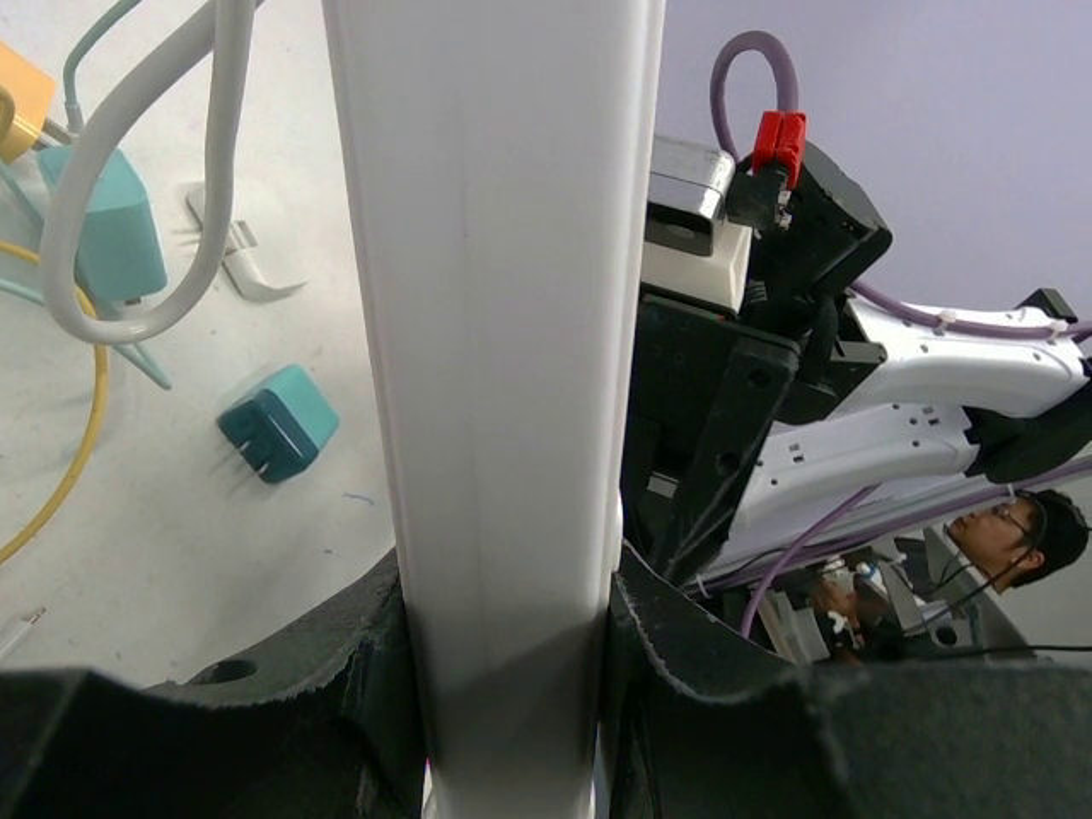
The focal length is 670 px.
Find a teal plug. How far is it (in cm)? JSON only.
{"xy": [282, 425], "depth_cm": 30.2}
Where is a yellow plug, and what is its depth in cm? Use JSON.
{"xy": [40, 84], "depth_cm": 26.2}
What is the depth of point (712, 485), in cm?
24.7
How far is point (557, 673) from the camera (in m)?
0.097
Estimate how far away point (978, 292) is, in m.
0.732
